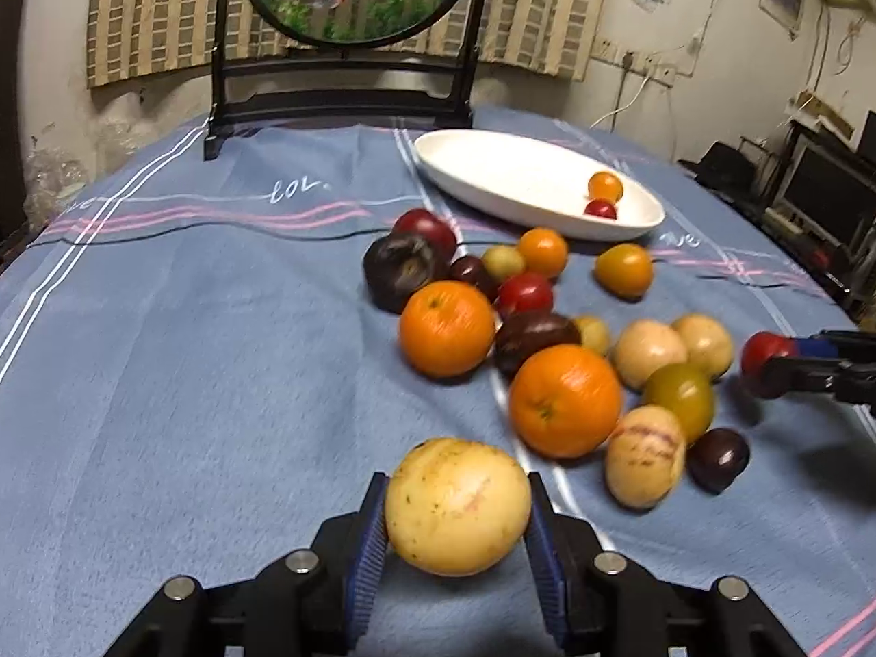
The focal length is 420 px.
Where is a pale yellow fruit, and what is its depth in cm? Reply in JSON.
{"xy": [458, 505], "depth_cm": 9.2}
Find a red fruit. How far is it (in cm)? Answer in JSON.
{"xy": [762, 351], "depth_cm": 18.4}
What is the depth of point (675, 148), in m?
1.208
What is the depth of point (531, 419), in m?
0.159
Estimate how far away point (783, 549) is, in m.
0.137
